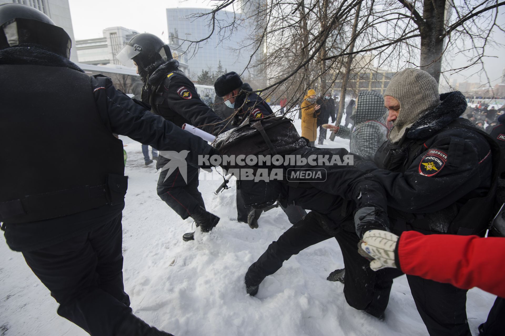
1. How far off is point (28, 24) from whoever took this picture? Roughly is fine.
99 cm
2. How far into the scene is the black glove at (370, 220), counting from the camera? Roughly is fine.
92 cm
3. Verify: the white patterned glove at (380, 248) has smaller depth from the camera than the black backpack. True or false?
true
4. hey which is further back, point (491, 168) or the black riot helmet at (145, 53)
the black riot helmet at (145, 53)
5. Please report the distance between the lens and point (23, 73). Roughly is fine.
92 cm
6. Let me know the depth of point (69, 285). Roughly is fine.
100 cm
